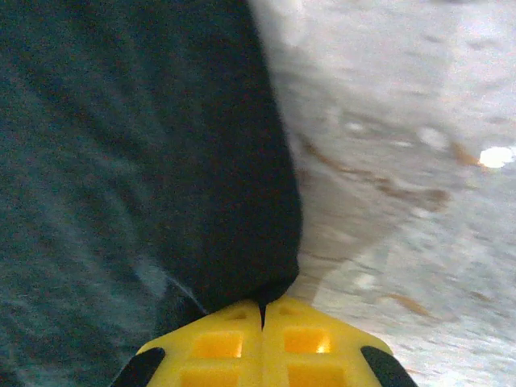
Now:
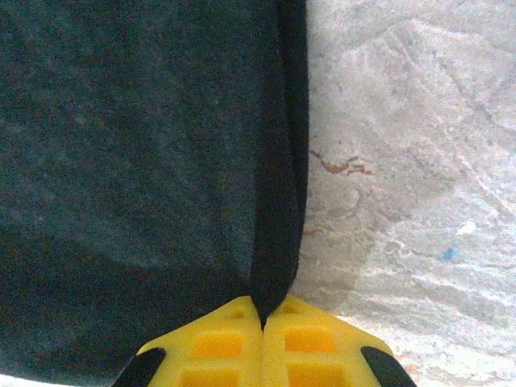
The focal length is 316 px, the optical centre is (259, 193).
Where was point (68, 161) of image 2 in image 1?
out of view
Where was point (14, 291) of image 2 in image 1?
out of view
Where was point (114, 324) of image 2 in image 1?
out of view
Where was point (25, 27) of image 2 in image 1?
out of view
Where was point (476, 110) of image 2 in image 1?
out of view
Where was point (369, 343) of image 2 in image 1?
on the gripper
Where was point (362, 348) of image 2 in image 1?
on the gripper
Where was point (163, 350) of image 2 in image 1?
on the gripper
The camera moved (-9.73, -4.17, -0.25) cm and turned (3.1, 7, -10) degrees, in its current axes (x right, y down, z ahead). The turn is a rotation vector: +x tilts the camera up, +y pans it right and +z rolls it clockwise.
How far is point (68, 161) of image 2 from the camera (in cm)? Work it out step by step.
Same point in image 1: out of view, so can't triangulate
Depth by eye ≈ 10.3 cm
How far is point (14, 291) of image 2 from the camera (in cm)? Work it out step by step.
Same point in image 1: out of view, so can't triangulate
Depth by eye ≈ 12.4 cm
